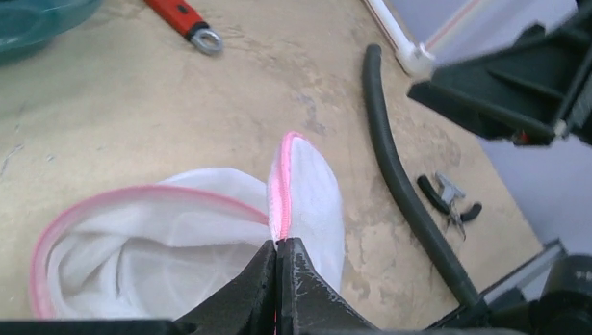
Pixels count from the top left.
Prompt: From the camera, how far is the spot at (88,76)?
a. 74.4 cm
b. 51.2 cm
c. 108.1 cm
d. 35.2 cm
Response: d

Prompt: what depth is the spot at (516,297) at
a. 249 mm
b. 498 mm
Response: b

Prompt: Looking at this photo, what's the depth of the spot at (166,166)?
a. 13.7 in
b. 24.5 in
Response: a

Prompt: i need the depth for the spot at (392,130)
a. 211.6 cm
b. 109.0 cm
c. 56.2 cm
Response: c

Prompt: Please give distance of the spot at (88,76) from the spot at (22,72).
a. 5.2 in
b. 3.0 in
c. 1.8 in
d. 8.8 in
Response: c

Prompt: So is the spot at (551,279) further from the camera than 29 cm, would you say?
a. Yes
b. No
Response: a

